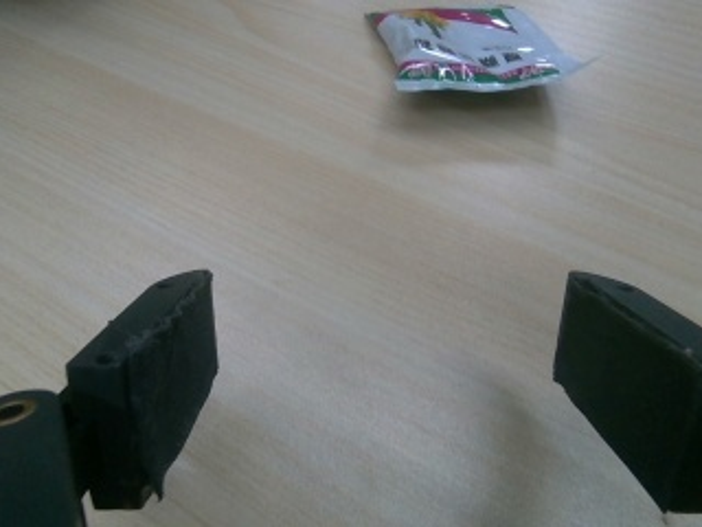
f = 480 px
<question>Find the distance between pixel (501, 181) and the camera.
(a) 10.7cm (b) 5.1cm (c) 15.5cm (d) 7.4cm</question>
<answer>c</answer>
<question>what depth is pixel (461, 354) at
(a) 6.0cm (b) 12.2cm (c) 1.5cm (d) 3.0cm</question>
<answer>b</answer>
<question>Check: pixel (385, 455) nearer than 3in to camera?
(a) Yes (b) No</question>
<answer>b</answer>
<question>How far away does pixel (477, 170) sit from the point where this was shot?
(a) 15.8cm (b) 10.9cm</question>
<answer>a</answer>
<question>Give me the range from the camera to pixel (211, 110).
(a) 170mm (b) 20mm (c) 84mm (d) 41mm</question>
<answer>a</answer>
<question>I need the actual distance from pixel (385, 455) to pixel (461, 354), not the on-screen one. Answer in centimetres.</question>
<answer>3.2cm.</answer>
